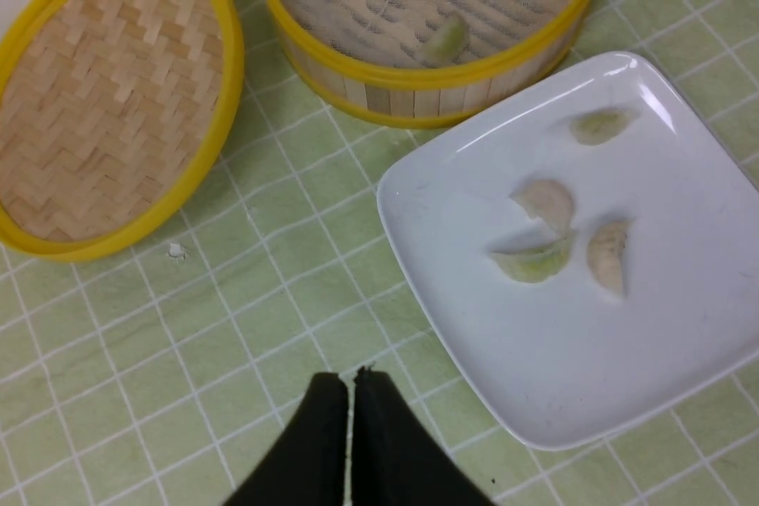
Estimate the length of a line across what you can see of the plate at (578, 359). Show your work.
Actual size ≈ 23.9 cm
Opposite edges: (509, 98), (677, 400)
Size in the image = √((677 − 509)² + (400 − 98)²) = 346 px
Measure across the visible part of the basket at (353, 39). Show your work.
Actual size ≈ 20.1 cm
Opposite edges: (292, 64), (556, 64)
Size in the image = 556 − 292 = 264 px
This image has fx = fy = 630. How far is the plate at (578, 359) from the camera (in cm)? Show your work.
Distance = focal length × actual size ÷ size in the image = 630 × 23.9 ÷ 346 = 43.5 cm
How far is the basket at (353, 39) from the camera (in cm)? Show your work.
Distance = focal length × actual size ÷ size in the image = 630 × 20.1 ÷ 264 = 48.0 cm
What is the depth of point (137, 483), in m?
0.451
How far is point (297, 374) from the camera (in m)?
0.458
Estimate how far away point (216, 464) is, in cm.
44.8
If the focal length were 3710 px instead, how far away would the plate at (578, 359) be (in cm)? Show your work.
Distance = focal length × actual size ÷ size in the image = 3710 × 23.9 ÷ 346 = 256.3 cm
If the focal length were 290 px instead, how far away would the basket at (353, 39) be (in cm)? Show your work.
Distance = focal length × actual size ÷ size in the image = 290 × 20.1 ÷ 264 = 22.1 cm
